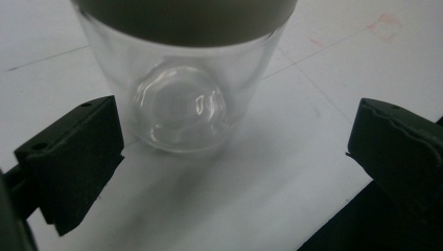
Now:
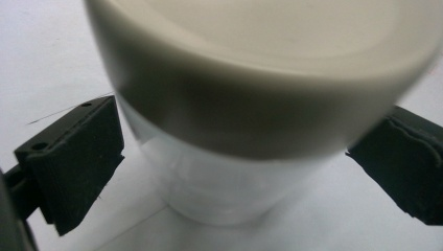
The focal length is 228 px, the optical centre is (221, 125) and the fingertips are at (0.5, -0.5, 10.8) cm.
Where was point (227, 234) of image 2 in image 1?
[196, 163]
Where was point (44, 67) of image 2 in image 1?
[21, 20]
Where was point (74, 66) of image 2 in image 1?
[52, 21]
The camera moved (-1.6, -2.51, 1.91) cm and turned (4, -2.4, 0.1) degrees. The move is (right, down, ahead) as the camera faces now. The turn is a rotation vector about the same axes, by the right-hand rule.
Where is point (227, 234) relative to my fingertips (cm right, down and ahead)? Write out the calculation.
Match in image 1: (196, 163)
Lens distortion: small
Corrected for the turn = (196, 163) rotated by (-4, 2.4, -0.1) degrees = (205, 179)
Parallax in y = 179 − 234 = -55 px
Pixels from centre = 179 − 125 = 54 px
Depth = (focal length × move down − pixels from centre × move ahead) / parallax = (228 × (-2.51) − 54 × 1.91) / (-55) = (-572.28 − 103.14) / (-55) = -675.42 / (-55) = 12.3 cm
Right of the camera = (x − centre x) × depth / focal length = (227 − 221) × 12.3 / 228 = 0.3 cm
Down from the camera = (y − centre y) × depth / focal length = (234 − 125) × 12.3 / 228 = 5.9 cm
Offset = (right, down, depth) − fingertips = (0.3, 5.9, 12.3) − (0.5, -0.5, 10.8) = (-0.2, 6.4, 1.5) cm
Would closing now pinch that exact spot? no
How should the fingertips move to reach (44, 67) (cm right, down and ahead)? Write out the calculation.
Match in image 1: (21, 20)
Lens distortion: small
Corrected for the turn = (21, 20) rotated by (-4, 2.4, -0.1) degrees = (42, 42)
Parallax in y = 42 − 67 = -25 px
Pixels from centre = 42 − 125 = -83 px
Depth = (focal length × move down − pixels from centre × move ahead) / parallax = (228 × (-2.51) − (-83) × 1.91) / (-25) = (-572.28 − (-158.53)) / (-25) = -413.75 / (-25) = 16.6 cm
Right of the camera ≈ -13.1 cm
Down from the camera ≈ -4.3 cm
Offset = (right, down, depth) − fingertips = (-13.1, -4.3, 16.6) − (0.5, -0.5, 10.8) = (-13.6, -3.8, 5.8) cm
Would closing now pinch that exact spot? no
